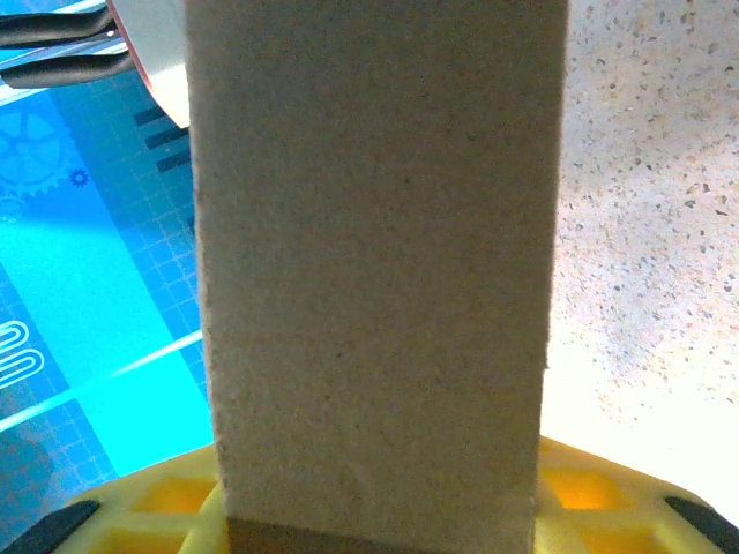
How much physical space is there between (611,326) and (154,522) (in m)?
0.250

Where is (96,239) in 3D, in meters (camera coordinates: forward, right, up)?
(0.763, -0.468, 0.072)

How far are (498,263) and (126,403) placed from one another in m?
0.885

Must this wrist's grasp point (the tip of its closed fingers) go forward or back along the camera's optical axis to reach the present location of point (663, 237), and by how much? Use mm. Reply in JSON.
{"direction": "forward", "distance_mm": 93}

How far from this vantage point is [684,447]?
0.233 metres

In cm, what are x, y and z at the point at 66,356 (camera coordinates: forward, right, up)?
(76.7, -52.2, -12.7)

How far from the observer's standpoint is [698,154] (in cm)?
15.5

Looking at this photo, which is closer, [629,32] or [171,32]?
[629,32]

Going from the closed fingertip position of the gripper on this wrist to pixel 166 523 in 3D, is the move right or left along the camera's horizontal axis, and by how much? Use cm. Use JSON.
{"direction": "left", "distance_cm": 2.8}

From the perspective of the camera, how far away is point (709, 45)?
136mm

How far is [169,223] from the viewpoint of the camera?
2.559ft

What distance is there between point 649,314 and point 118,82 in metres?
0.852

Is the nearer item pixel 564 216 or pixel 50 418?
pixel 564 216

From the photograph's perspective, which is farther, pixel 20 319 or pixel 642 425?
pixel 20 319

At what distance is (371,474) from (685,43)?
0.166 meters

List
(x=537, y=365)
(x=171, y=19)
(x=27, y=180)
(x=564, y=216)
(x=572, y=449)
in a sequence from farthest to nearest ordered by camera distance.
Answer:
1. (x=27, y=180)
2. (x=171, y=19)
3. (x=564, y=216)
4. (x=572, y=449)
5. (x=537, y=365)

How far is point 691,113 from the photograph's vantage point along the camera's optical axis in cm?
15.1

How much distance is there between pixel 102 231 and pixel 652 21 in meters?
0.826

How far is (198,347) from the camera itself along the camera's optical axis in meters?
0.800

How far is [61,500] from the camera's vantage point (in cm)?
78.0

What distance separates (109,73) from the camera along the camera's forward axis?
1.469ft

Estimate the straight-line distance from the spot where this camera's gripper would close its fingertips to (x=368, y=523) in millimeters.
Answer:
34

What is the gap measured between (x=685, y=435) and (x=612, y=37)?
194 millimetres

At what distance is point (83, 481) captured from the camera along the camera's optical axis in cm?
78.4

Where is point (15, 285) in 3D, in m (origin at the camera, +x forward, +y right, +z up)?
(0.747, -0.594, -0.007)

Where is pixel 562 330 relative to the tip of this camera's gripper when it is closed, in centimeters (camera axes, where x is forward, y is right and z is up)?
(21.2, 12.8, 0.1)

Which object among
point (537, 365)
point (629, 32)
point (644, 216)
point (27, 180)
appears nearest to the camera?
point (537, 365)
